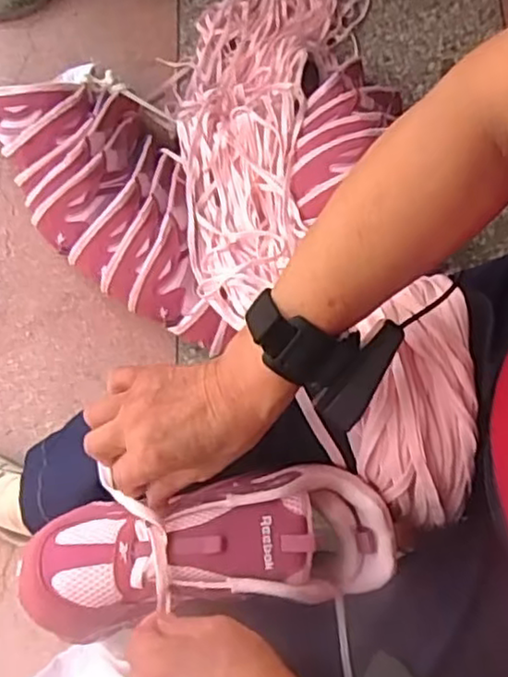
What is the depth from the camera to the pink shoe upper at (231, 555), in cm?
46.6
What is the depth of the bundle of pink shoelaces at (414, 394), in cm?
46.1
